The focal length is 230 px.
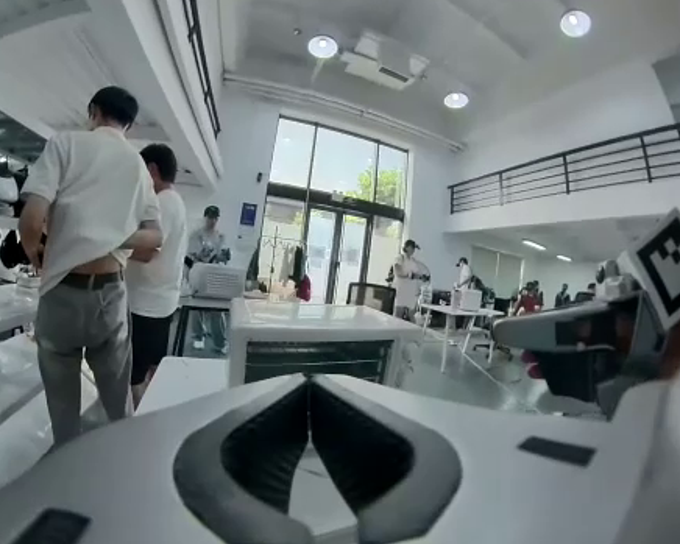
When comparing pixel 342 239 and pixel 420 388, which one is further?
pixel 342 239

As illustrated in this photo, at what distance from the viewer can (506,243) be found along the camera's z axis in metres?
5.836

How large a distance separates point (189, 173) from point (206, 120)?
1.959 meters

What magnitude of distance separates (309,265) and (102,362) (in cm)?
453.6

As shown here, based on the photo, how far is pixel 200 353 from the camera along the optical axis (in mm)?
2285

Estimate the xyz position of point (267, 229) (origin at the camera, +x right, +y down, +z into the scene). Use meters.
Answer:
(-1.489, -0.871, 4.647)

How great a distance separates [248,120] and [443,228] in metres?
5.312

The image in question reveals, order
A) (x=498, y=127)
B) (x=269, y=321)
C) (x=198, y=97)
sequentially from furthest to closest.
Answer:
(x=498, y=127) → (x=198, y=97) → (x=269, y=321)

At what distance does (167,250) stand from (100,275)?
0.499m

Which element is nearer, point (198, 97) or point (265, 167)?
point (198, 97)

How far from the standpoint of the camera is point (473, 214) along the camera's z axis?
17.245ft

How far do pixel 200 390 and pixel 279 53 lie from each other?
6.182m

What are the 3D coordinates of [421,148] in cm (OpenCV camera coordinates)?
(218.9, -314.0, 558.7)

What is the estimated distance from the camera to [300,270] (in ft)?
15.092

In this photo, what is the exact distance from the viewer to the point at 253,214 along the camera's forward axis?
4410 mm

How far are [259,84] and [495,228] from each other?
5922 mm

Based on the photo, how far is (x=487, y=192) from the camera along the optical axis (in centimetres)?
492.4

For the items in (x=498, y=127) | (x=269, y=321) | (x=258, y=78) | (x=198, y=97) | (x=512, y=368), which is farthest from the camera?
(x=498, y=127)

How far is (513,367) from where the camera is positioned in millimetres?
3032

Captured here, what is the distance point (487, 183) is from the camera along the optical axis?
492.5 cm

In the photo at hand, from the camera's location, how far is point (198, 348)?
2382mm

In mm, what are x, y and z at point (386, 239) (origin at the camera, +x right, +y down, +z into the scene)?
(1123, -785, 5686)
